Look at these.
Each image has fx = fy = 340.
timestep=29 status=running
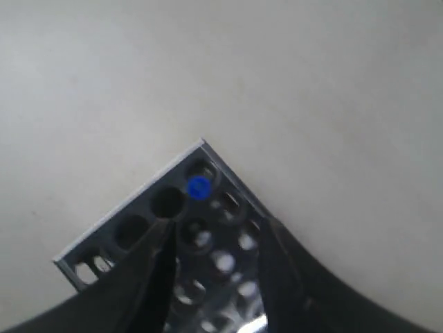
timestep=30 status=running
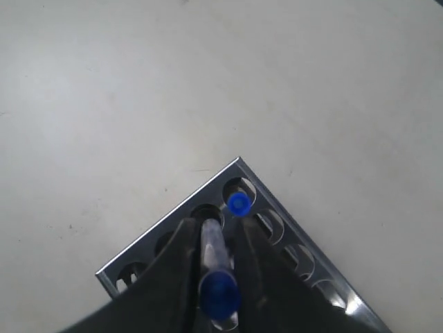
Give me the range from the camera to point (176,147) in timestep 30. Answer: 29.4cm
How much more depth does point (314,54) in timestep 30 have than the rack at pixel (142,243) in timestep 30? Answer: 12.4cm
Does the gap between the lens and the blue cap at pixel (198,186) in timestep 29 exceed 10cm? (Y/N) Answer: Y
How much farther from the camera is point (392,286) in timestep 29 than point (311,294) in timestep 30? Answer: 20.5cm
